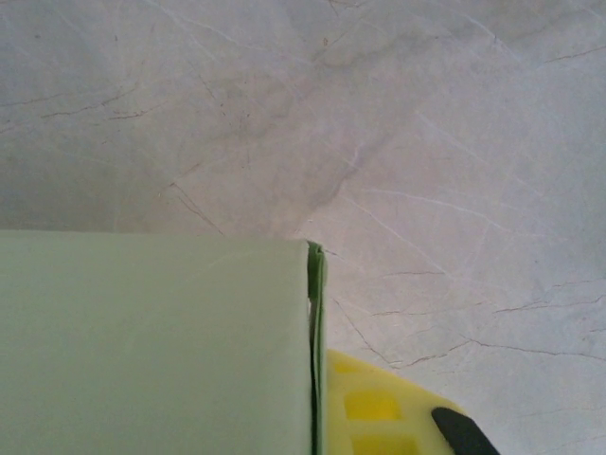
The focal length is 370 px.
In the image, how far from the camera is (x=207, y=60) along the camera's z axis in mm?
114

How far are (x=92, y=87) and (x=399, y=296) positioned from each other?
129mm

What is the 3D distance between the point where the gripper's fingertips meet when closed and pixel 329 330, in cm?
5.5

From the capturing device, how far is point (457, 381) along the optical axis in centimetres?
16.4

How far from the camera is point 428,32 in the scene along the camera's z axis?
121 millimetres

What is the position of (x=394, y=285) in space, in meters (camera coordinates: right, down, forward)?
(0.038, 0.022, 0.146)

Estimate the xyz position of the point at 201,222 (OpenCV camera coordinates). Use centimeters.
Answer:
(-3.3, -0.2, 12.8)

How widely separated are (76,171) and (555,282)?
189 millimetres

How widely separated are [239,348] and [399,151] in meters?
0.095

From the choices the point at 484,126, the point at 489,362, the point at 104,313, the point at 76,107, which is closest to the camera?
the point at 104,313

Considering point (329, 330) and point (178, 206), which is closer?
point (178, 206)

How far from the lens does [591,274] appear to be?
0.158 meters

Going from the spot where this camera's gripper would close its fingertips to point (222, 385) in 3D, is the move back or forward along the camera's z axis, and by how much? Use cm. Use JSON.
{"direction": "back", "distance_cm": 3.6}

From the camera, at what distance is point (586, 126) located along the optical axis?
0.453ft

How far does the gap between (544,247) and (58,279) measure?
167 mm

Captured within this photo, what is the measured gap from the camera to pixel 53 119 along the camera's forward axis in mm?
112

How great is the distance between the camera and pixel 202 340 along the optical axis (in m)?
0.061

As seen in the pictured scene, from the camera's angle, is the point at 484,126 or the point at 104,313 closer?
the point at 104,313

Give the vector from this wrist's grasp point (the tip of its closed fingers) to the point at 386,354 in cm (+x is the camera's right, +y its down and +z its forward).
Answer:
(3.5, 1.7, 6.2)

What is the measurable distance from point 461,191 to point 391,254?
0.035 metres

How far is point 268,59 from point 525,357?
165 mm

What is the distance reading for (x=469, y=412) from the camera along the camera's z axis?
0.170m

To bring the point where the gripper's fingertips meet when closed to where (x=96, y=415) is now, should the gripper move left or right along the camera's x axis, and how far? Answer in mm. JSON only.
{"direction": "left", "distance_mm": 29}

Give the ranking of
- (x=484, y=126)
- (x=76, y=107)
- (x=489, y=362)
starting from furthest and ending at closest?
(x=489, y=362) > (x=484, y=126) > (x=76, y=107)

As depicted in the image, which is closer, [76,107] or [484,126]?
[76,107]

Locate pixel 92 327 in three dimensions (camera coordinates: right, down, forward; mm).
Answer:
(-34, 16, 61)

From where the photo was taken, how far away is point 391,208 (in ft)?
0.447
